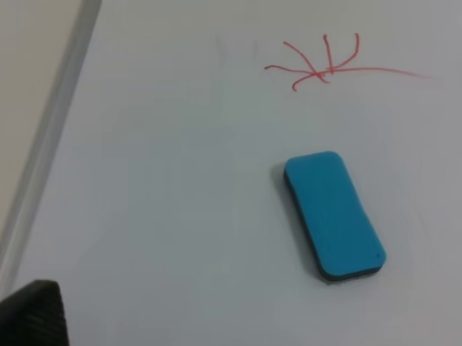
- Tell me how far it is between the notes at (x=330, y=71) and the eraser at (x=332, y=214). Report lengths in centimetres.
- approx. 15.5 centimetres
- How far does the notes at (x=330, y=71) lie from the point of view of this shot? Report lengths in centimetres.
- approx. 46.3 centimetres
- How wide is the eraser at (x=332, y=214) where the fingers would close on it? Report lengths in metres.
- approx. 0.047 metres
